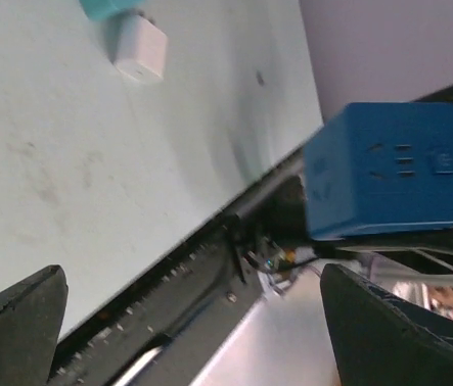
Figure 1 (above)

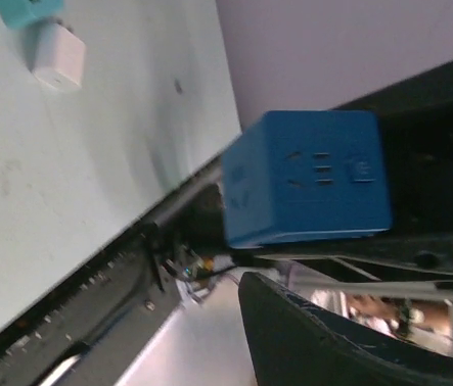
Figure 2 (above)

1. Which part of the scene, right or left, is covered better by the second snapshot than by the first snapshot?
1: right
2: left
1
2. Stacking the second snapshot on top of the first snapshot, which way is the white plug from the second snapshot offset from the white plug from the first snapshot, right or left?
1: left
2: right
1
